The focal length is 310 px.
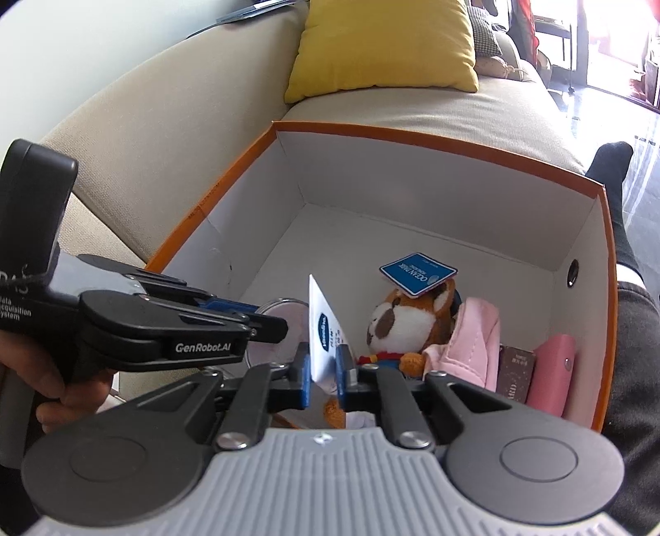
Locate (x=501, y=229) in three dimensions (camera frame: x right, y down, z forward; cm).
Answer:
(15.1, -4.3, 23.5)

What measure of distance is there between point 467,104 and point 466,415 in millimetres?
537

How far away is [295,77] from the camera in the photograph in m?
0.61

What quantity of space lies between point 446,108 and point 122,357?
53.4 cm

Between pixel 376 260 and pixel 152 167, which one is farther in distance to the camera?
pixel 152 167

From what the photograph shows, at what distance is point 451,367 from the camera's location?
148 mm

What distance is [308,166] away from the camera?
0.29 m

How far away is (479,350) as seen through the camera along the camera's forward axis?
0.503 feet

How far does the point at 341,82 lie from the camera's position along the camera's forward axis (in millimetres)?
561

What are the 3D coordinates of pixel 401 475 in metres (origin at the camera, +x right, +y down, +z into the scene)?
(0.013, 0.034, 0.045)

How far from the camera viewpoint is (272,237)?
0.32m

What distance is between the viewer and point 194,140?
46.5cm

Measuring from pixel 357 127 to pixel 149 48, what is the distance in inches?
28.69

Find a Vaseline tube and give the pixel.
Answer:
(324, 330)

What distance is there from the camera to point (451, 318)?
0.616 ft

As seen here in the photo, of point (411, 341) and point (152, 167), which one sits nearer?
point (411, 341)

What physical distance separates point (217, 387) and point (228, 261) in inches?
8.23
